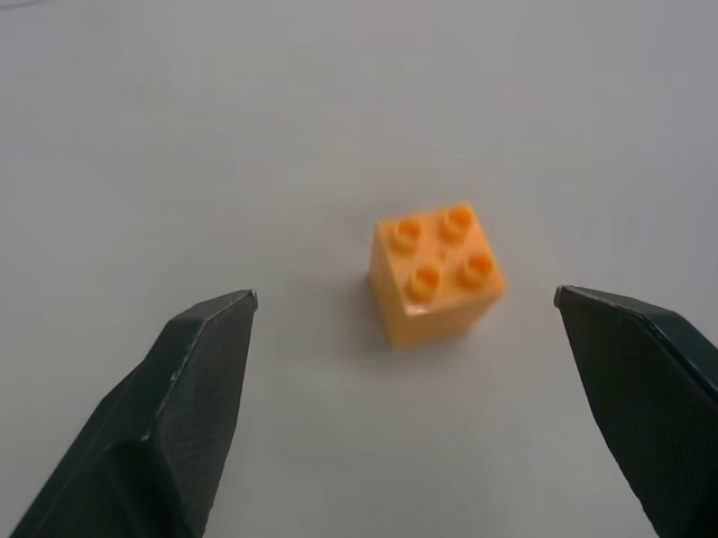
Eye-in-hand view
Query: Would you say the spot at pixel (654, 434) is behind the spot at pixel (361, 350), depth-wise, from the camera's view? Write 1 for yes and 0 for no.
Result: 0
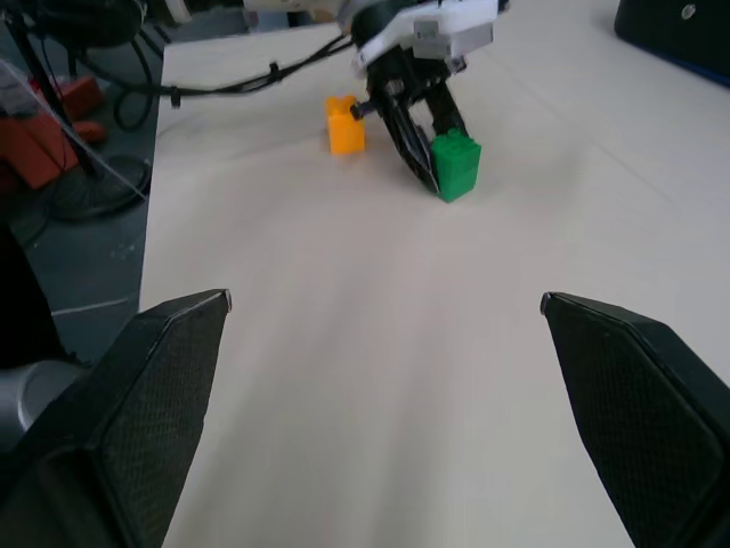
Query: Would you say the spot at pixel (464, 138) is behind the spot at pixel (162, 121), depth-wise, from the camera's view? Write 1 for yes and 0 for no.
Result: 0
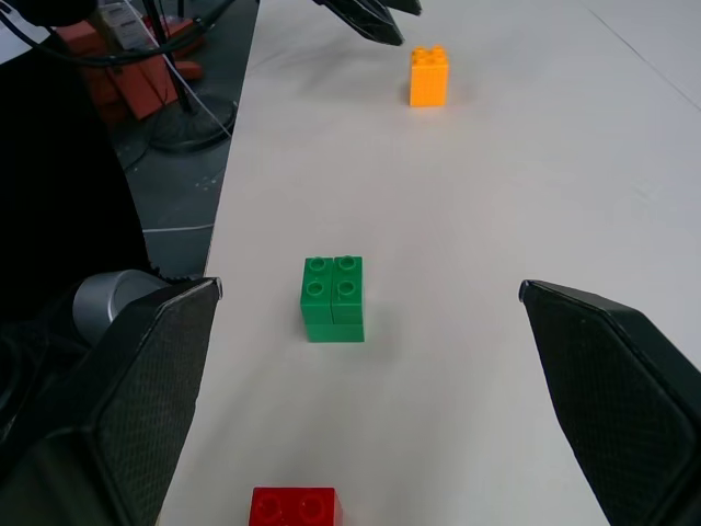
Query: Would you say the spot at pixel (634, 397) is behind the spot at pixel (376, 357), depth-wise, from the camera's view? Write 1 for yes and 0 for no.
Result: 0
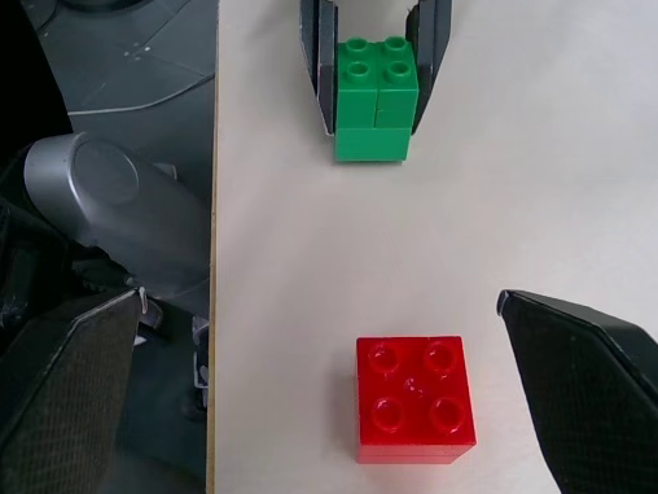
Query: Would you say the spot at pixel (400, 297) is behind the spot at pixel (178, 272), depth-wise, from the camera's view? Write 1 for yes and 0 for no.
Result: 0
